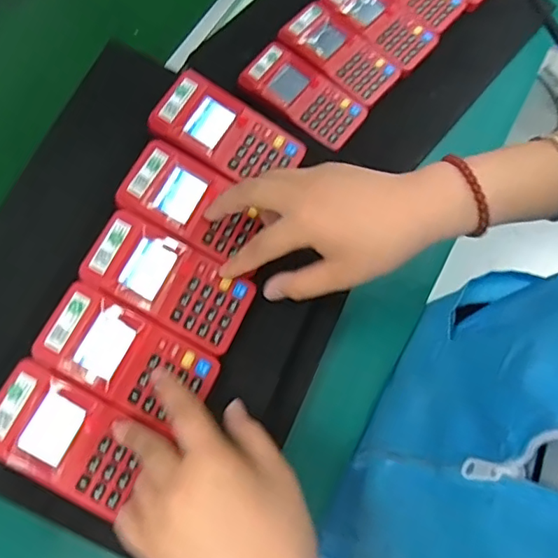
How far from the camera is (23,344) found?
0.452 m

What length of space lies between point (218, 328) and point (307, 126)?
227 millimetres

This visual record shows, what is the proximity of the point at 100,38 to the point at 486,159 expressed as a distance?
0.573m

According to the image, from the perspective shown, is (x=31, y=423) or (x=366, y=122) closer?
(x=31, y=423)

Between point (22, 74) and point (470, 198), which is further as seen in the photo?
point (22, 74)

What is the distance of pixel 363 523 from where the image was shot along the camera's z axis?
0.430 meters

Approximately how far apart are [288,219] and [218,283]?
83 mm

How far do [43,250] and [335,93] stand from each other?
0.314 m

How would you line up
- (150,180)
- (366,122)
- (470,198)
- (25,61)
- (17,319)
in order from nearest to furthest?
1. (470,198)
2. (150,180)
3. (17,319)
4. (366,122)
5. (25,61)

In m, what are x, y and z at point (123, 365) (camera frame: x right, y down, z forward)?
(-0.109, 0.060, 0.379)

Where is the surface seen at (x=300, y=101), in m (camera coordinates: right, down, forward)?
(0.021, -0.172, 0.518)

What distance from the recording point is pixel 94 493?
1.184 feet

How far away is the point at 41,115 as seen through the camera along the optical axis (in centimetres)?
75.7

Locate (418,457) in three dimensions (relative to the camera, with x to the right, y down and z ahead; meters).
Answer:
(0.088, 0.113, 0.375)

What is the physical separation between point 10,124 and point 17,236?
15.56 inches

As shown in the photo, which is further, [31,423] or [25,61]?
[25,61]

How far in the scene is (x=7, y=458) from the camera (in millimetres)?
348

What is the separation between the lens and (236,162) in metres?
0.429

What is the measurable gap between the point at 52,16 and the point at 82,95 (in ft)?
1.132

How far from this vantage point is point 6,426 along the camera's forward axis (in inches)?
13.75

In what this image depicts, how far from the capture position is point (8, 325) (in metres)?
0.446

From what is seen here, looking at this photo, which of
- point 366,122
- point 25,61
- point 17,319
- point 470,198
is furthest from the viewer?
point 25,61

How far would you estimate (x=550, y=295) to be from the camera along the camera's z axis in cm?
36.1
